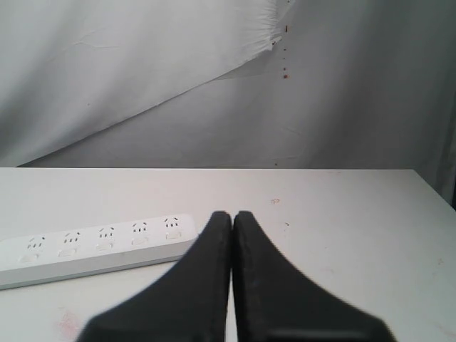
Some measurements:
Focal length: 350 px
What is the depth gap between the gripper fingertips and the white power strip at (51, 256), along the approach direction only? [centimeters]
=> 24.0 centimeters
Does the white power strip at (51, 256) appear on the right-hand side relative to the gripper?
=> Nope
